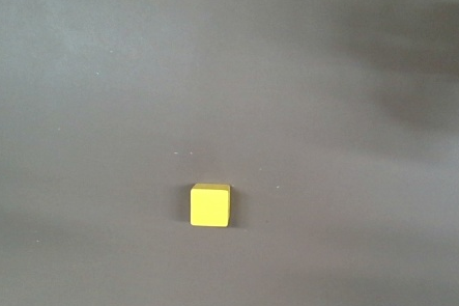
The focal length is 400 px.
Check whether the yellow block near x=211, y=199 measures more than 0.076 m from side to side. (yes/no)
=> No.
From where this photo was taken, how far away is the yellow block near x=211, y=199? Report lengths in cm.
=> About 52.2 cm.
